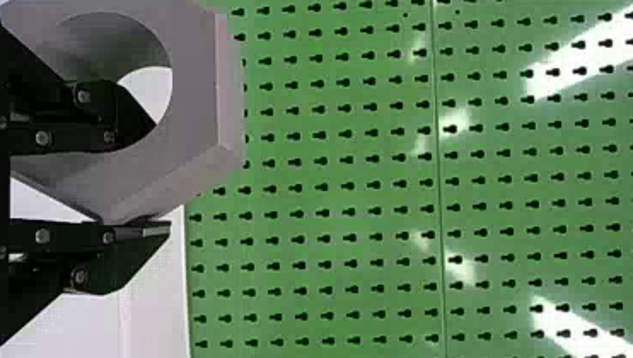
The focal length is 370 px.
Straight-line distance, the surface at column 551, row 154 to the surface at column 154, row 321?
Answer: 809 millimeters
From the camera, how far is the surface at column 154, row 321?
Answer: 682 millimeters
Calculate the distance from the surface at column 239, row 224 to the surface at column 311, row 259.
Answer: 154 millimeters
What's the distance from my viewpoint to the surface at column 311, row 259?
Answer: 699 millimeters
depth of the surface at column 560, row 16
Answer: 692 millimeters
